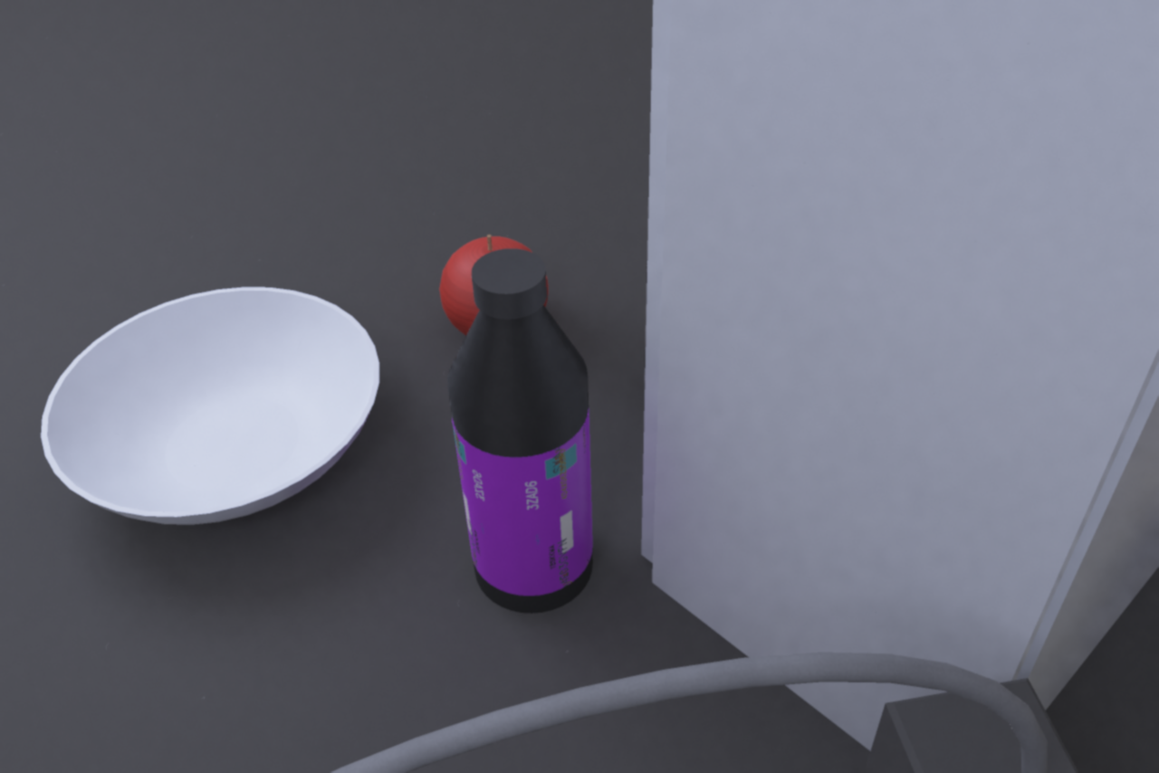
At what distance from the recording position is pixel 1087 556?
1.189 ft

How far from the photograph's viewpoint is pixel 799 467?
43.2 centimetres

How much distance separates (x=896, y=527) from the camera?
0.408 meters

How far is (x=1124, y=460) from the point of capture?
0.328 m

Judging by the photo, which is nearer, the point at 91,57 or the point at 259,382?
the point at 259,382

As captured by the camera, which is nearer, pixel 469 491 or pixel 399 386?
pixel 469 491

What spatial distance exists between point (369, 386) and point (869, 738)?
0.319m

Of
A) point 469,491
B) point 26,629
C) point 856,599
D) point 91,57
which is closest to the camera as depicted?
point 856,599

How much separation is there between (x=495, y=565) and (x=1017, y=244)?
0.306m

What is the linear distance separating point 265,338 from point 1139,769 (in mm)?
518

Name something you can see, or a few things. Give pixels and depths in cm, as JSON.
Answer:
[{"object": "bowl", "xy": [211, 405], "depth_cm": 66.6}]

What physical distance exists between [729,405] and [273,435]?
1.024ft

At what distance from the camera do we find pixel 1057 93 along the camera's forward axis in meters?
0.279

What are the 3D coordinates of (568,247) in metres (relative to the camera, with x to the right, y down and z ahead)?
(-0.008, -0.097, 0.779)

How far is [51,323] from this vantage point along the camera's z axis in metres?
0.732

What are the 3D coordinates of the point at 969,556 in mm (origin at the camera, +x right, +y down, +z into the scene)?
(135, 59, 387)

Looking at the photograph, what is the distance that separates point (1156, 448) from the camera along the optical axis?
0.357 metres

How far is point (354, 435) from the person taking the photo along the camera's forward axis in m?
0.590
